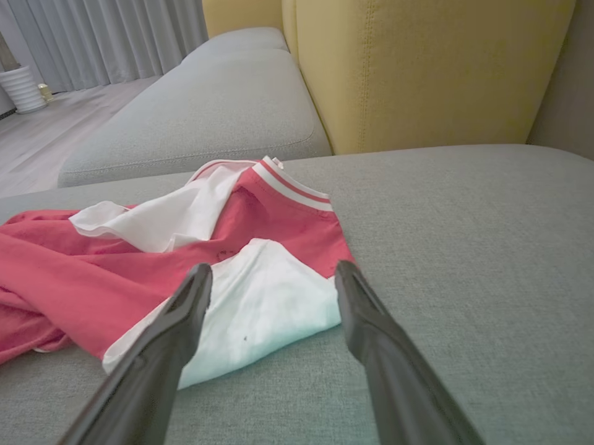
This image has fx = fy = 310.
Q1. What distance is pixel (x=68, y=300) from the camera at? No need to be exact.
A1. Roughly 18 cm.

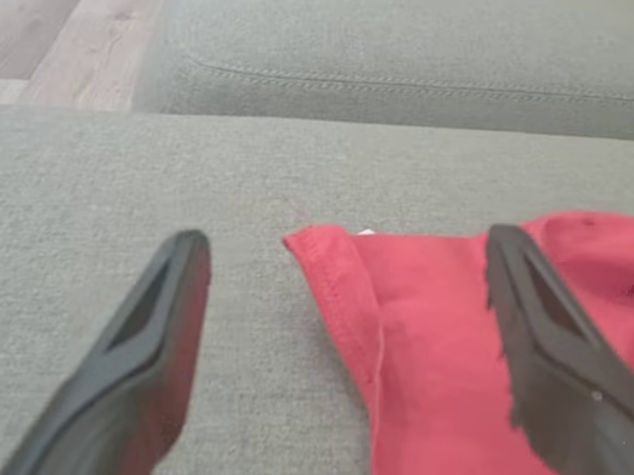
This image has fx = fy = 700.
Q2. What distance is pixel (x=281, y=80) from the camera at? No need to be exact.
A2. Roughly 53 cm.

